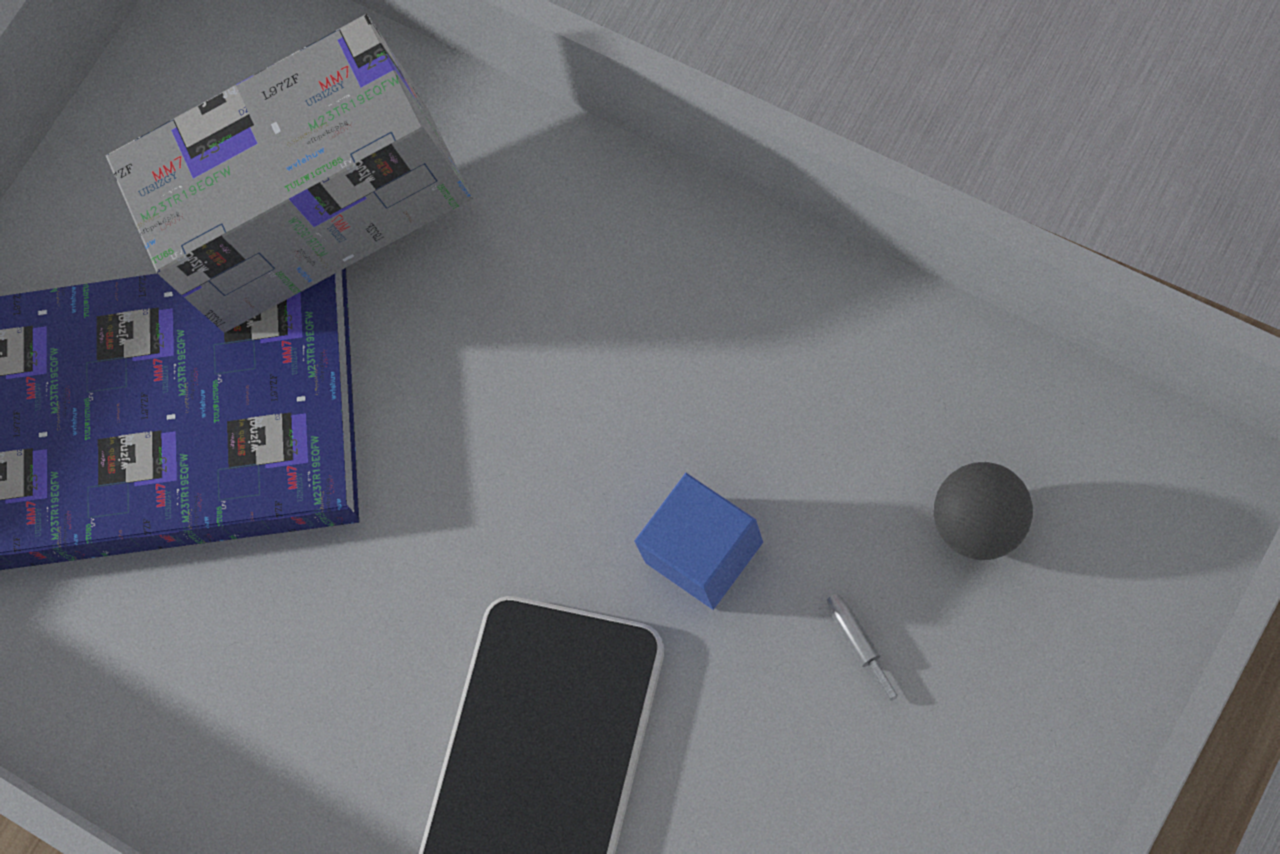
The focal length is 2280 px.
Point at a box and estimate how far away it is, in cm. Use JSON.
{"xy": [288, 176], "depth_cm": 92.4}
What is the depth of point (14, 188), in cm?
105.8
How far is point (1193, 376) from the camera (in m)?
0.923
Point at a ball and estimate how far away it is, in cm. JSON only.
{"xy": [983, 511], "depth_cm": 90.2}
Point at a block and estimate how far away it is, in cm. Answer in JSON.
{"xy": [699, 540], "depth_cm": 91.8}
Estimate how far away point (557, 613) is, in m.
0.945
